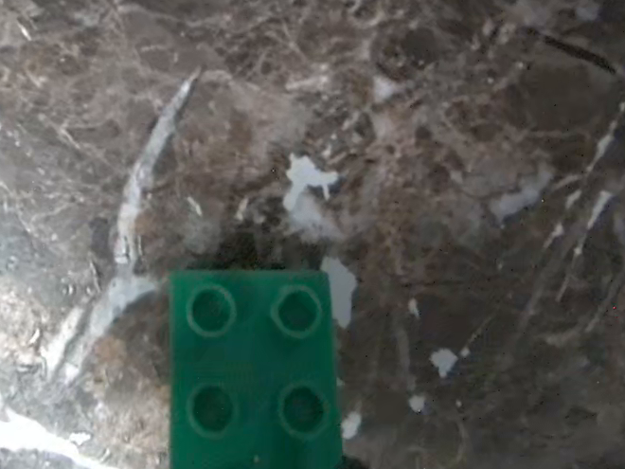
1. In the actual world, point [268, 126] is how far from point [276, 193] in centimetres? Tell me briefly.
About 1.4 cm, straight-line.
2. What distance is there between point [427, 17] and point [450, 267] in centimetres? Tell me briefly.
Close to 5.2 cm.
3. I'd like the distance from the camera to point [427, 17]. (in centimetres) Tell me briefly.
Roughly 14.6 cm.
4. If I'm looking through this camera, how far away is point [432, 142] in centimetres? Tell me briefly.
Its depth is about 15.2 cm.
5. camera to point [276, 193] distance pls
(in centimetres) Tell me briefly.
I'd estimate 14.6 cm.
